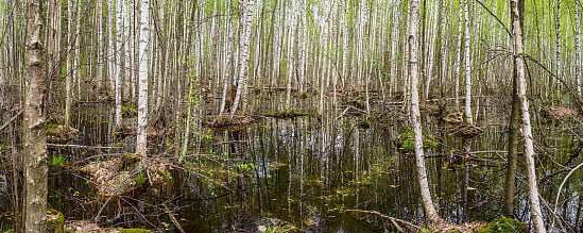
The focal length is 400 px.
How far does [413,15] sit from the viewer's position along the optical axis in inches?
172

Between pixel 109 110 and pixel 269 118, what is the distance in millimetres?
6418

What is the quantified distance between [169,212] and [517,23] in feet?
15.0

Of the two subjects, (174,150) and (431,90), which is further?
(431,90)

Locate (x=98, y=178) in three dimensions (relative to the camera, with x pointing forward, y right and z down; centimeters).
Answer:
(721, -337, 107)

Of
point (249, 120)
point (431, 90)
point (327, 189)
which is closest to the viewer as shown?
point (327, 189)

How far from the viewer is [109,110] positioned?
1583cm

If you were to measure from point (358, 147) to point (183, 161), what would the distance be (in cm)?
453

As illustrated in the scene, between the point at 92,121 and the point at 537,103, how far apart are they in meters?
13.0

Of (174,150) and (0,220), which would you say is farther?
(174,150)

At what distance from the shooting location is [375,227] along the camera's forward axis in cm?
536

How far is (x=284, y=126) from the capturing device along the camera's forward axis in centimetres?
1314

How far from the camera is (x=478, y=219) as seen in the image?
534cm

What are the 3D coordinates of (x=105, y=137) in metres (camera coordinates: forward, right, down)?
(10.59, -4.78, 0.54)

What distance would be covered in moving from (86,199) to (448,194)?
5.71 meters

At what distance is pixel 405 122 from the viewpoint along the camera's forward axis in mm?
11256

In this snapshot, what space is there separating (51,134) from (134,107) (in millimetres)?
4190

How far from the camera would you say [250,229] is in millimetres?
5278

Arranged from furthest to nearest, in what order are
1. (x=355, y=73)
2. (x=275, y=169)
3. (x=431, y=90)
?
(x=355, y=73)
(x=431, y=90)
(x=275, y=169)

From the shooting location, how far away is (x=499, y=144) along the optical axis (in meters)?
9.89

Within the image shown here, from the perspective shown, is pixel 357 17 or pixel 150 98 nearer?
pixel 150 98

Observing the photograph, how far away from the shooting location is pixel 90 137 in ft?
34.3

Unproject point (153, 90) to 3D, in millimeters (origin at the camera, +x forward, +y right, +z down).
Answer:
(9475, -3210, -604)
